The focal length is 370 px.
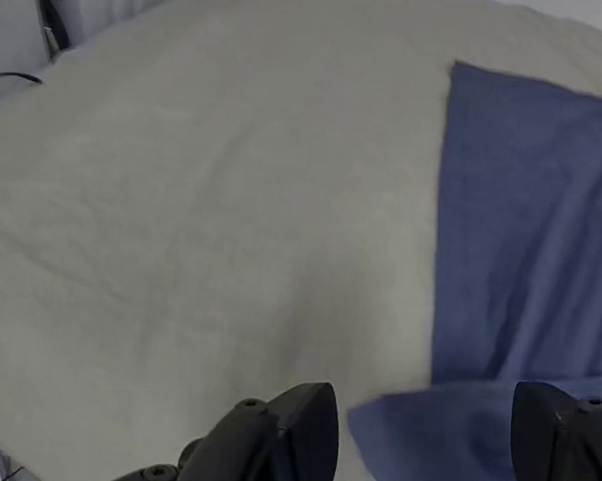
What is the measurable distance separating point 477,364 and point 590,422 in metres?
0.109

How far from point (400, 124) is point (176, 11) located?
0.557m

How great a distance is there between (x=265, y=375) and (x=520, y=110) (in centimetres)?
33.8

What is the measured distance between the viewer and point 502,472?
0.419ft

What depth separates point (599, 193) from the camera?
225mm

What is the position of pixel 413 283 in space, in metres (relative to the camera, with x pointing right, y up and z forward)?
(0.062, -0.025, 0.200)

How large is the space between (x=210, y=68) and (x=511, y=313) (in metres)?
0.401

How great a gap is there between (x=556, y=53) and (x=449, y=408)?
60.8 centimetres

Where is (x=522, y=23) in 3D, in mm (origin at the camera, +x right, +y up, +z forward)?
(432, 467, 587)

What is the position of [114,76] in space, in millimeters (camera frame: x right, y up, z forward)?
(-254, 197, 421)

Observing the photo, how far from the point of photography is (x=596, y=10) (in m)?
0.739

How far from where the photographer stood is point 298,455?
8.7 cm

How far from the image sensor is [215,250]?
8.99 inches

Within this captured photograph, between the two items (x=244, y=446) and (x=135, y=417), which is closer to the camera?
(x=244, y=446)

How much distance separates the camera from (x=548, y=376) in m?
0.152

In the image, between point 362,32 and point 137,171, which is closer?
point 137,171

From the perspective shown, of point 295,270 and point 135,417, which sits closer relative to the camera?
point 135,417

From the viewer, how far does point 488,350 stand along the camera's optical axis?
0.552ft

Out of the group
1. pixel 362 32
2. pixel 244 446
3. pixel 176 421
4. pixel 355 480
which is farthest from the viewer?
pixel 362 32

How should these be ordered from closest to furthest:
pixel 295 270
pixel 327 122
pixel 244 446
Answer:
1. pixel 244 446
2. pixel 295 270
3. pixel 327 122

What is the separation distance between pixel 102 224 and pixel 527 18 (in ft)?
2.979

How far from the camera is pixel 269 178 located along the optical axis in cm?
26.7

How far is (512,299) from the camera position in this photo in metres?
0.184
